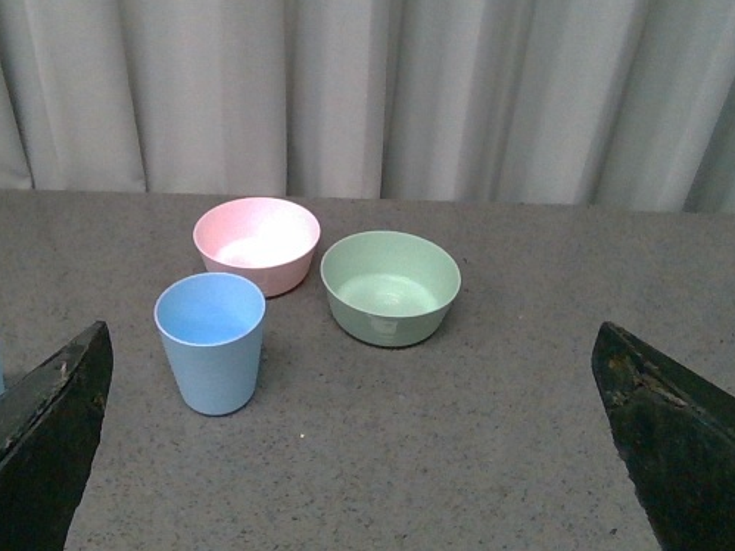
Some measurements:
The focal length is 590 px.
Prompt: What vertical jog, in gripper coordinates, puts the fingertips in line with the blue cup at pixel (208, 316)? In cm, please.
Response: 22.9 centimeters down.

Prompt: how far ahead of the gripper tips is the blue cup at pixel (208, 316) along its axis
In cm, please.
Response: 27.2 centimeters.

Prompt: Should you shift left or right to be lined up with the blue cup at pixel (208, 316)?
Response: Left.

